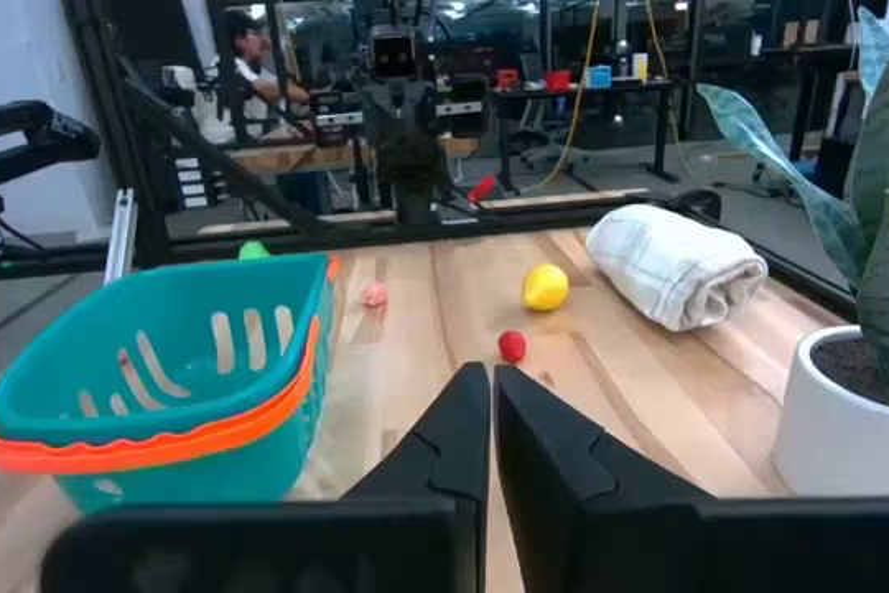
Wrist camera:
### Starting from the middle of the photo, should the arm slide left or right to avoid the white pot seen at (858,447)?
left

### If the camera pans left, will the white pot seen at (858,447) drift toward the middle of the frame?
no

### Would a gripper starting at the left edge of the image have less or more risk of hitting the basket seen at (175,351) than one at the right edge?
more

